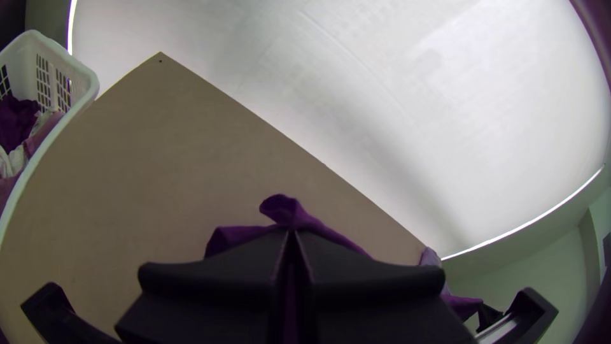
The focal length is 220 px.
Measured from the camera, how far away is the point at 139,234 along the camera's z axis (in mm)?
212

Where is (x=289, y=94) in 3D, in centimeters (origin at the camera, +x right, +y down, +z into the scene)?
(-0.1, -16.1, 41.2)

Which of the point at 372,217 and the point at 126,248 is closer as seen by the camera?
the point at 126,248

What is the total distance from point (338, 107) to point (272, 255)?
39.9cm

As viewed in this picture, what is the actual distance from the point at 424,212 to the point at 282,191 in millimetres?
537

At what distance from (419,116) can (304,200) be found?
0.972 ft

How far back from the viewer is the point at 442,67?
29.6 cm

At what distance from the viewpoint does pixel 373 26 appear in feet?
0.913

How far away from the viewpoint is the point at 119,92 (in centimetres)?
25.4

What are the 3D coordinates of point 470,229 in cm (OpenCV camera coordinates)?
(76.8, 22.7, 67.9)

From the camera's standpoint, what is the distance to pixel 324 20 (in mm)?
288

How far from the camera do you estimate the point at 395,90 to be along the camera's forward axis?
36.1 cm

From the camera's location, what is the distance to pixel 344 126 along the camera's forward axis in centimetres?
44.7

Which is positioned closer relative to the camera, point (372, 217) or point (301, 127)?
point (301, 127)

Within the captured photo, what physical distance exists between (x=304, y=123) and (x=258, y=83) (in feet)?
0.421

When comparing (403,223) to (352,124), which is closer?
(352,124)

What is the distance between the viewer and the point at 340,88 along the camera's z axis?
0.383 m
